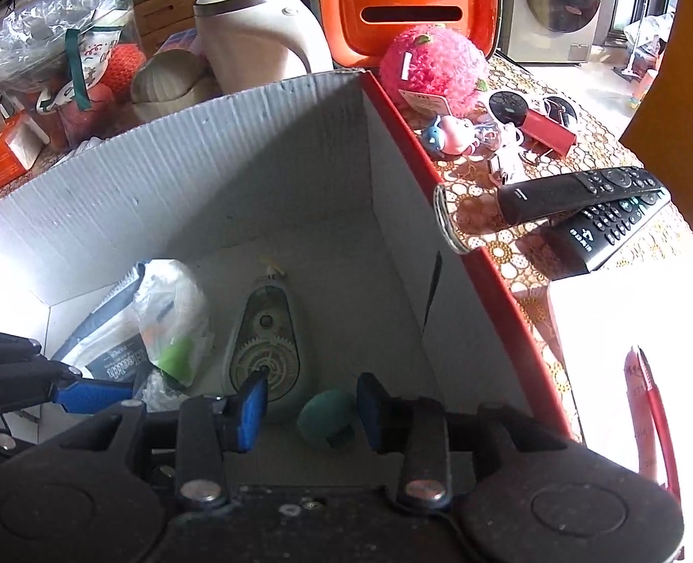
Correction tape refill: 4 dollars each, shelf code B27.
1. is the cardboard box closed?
No, it's open.
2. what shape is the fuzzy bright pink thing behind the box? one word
Round
3. What's the depth of the patterned tablecloth located at (487, 186) in this frame?
26.8 centimetres.
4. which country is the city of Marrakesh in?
Marrakesh is in Morocco.
5. So how far away from us is the thin white plastic bag located at (175, 312) in this picture?
18.5 centimetres.
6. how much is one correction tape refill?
One correction tape refill costs 4 dollars.
7. what's the real distance the spot located at (407, 1) to the fluffy pink ball located at (435, 67)
9.2 centimetres.
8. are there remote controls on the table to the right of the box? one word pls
Yes
9. Do you think point (121, 111) or the fluffy pink ball located at (435, 67) is closer to the camera?
The fluffy pink ball located at (435, 67).
